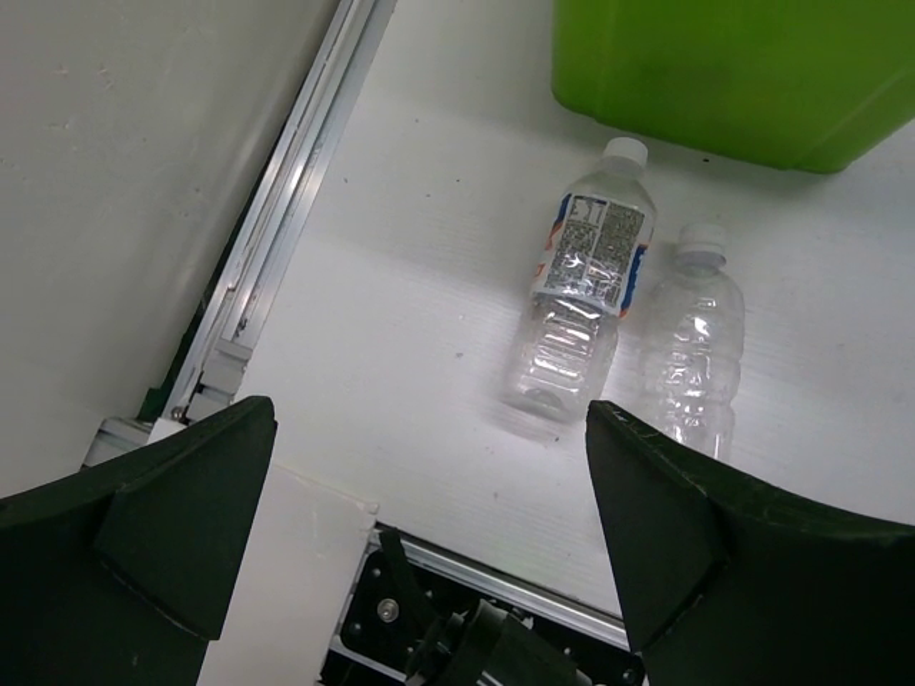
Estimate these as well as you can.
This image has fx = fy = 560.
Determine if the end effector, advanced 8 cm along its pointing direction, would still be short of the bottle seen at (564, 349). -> yes
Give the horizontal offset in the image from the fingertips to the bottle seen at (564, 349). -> right 7.7 cm
